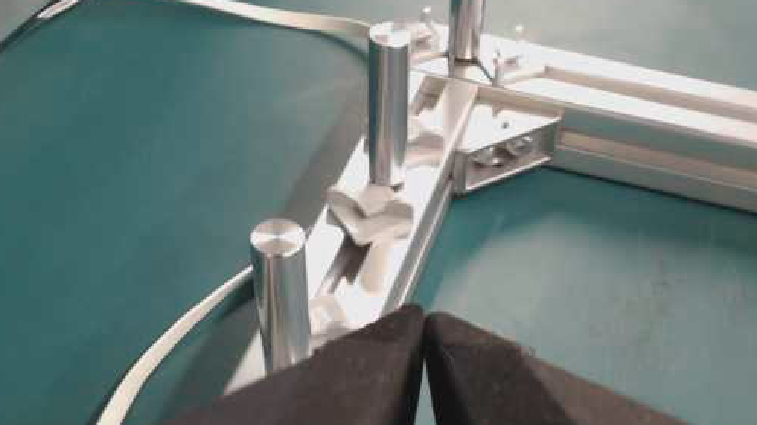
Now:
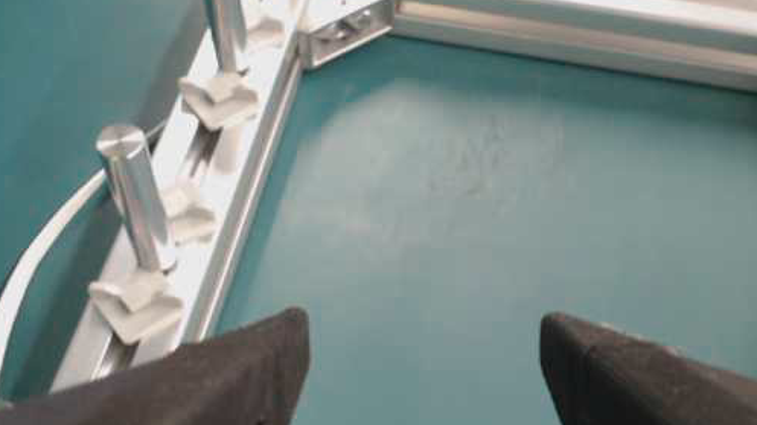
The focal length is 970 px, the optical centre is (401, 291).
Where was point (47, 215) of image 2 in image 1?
[163, 324]
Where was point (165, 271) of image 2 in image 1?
hidden
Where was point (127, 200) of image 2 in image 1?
[272, 304]
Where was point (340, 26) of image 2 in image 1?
[497, 151]
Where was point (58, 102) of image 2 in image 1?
[187, 206]
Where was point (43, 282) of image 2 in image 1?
[151, 398]
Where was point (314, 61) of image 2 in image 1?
[466, 186]
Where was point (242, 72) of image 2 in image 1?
[396, 187]
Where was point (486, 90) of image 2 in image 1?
[653, 233]
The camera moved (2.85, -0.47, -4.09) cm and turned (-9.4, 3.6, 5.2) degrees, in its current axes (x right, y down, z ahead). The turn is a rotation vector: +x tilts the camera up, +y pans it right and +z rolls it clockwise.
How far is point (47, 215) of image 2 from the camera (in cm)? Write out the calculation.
Match in image 1: (163, 324)
Lens distortion: small
Without the rotation = (163, 324) rotated by (9.4, -3.6, -5.2) degrees = (92, 188)
Parallax in x = 92 − 47 = 45 px
Pixels from centre = 92 − 401 = -309 px
Depth = (focal length × move right − pixels from centre × move ahead) ÷ parallax = (970 × 2.85 − (-309) × (-4.09)) ÷ 45 = (2764.5 − 1263.81) ÷ 45 = 1500.69 ÷ 45 = 33.3 cm
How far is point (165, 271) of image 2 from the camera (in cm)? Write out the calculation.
Match in image 1: hidden, so can't triangulate
Depth ≈ 28.6 cm
